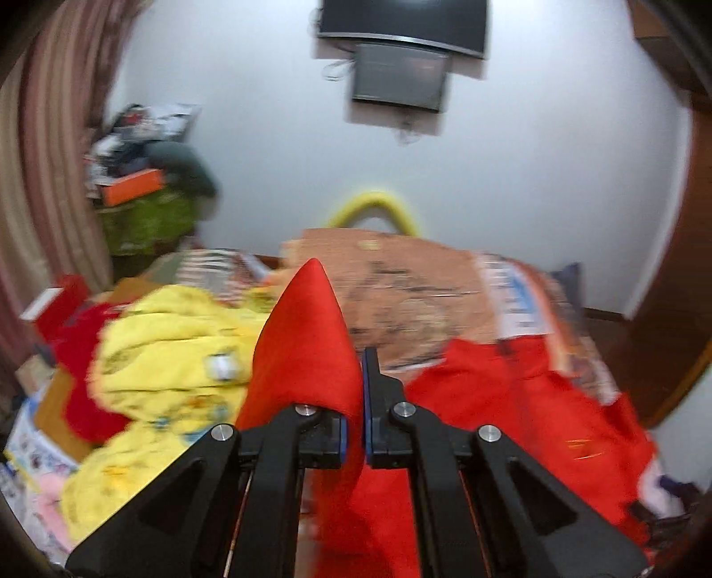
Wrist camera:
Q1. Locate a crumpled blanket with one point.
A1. (177,338)

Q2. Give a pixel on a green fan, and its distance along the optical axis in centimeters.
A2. This photo doesn't show any green fan.

